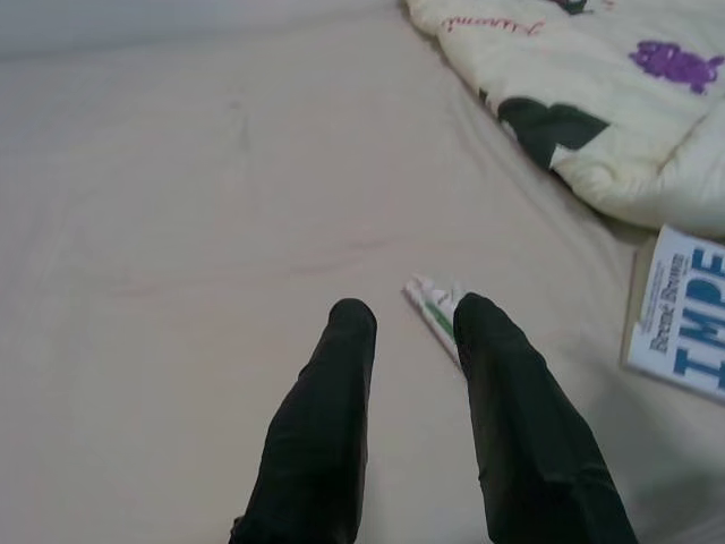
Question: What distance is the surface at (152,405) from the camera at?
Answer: 15.1 inches

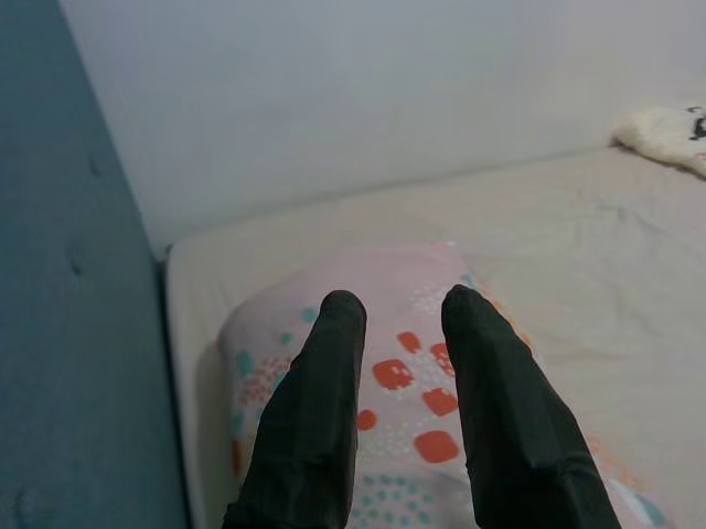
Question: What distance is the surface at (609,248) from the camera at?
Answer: 32.4 inches

